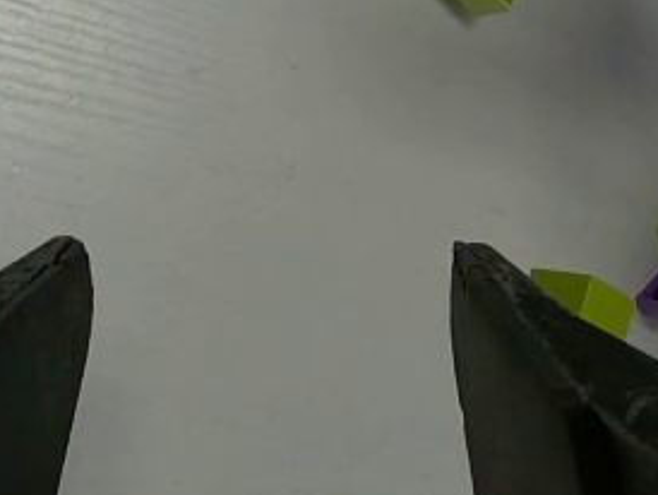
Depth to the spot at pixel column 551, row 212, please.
About 41.1 cm
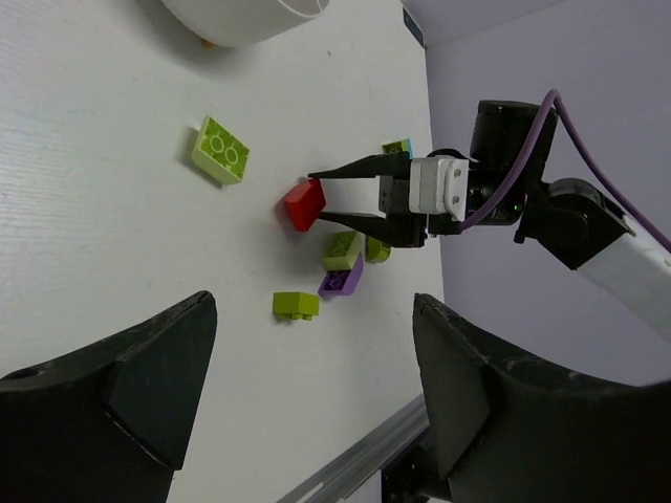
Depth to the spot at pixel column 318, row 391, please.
About 43.7 cm
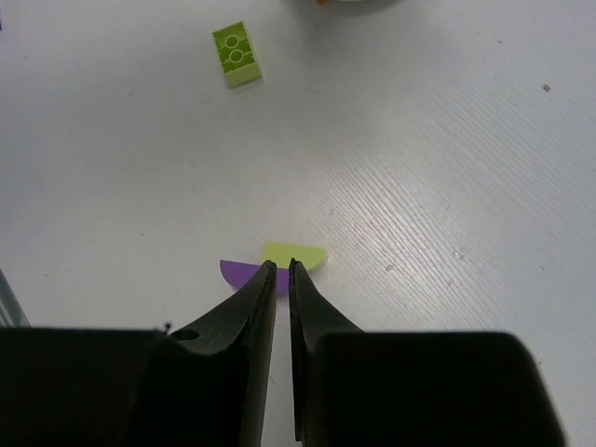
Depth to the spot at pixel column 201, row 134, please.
About 33.9 cm
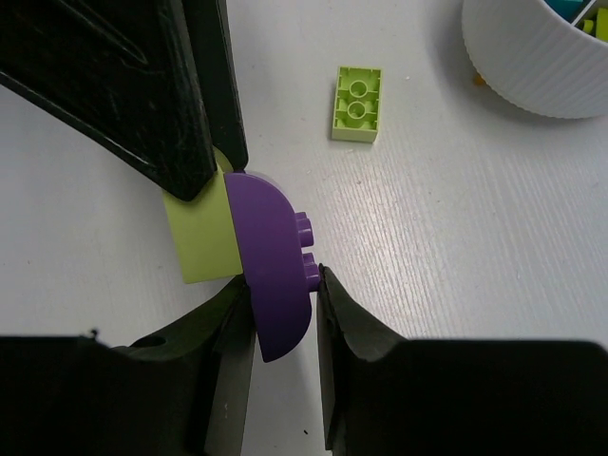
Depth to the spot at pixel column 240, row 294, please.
About 11.3 cm
